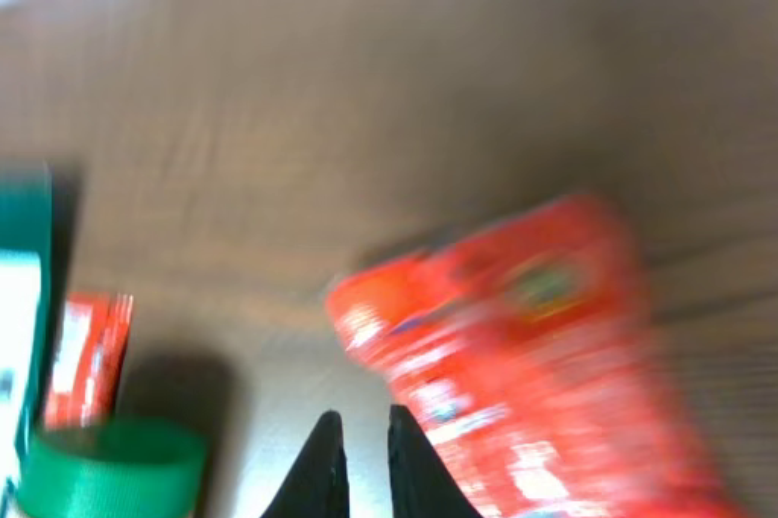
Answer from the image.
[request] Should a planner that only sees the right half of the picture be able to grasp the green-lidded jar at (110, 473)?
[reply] No
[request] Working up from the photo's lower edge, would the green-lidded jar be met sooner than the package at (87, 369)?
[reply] Yes
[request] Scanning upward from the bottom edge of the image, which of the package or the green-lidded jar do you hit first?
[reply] The green-lidded jar
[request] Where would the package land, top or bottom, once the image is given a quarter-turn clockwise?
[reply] Top
